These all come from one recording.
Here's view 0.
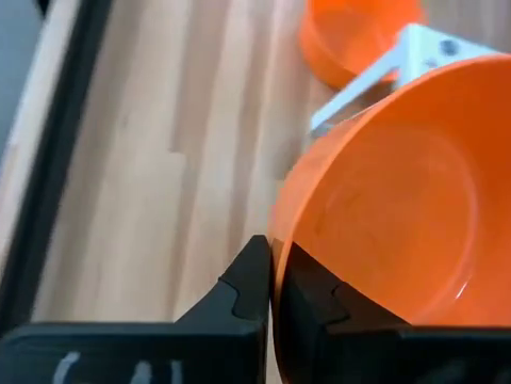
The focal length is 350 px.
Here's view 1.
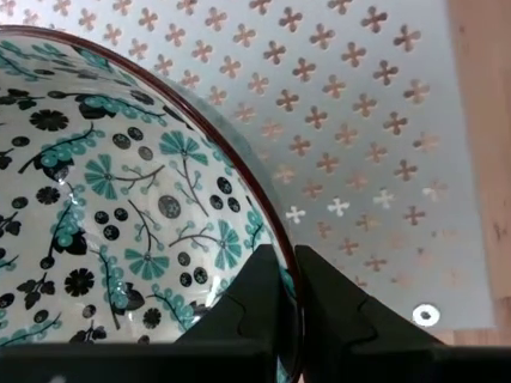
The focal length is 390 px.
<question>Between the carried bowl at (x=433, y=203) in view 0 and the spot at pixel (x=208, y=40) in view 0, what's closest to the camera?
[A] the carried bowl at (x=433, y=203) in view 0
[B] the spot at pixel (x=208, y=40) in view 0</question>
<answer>A</answer>
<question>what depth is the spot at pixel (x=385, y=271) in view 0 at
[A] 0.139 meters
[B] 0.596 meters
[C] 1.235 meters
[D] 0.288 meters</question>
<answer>A</answer>
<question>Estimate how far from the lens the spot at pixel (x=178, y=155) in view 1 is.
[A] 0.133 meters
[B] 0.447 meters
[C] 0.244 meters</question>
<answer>A</answer>
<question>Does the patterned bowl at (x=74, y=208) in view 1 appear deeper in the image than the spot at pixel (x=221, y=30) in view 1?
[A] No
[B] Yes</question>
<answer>A</answer>
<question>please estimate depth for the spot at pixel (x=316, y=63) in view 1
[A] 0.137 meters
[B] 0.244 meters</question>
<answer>B</answer>
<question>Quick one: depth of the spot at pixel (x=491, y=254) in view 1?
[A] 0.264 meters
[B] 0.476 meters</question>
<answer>A</answer>
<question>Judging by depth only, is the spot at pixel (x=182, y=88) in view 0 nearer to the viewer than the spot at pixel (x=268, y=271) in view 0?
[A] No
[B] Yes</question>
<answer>A</answer>
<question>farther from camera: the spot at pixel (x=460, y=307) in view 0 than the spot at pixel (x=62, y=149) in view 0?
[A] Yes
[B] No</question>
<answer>B</answer>
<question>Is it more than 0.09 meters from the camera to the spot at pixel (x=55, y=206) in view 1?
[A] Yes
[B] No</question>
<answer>A</answer>
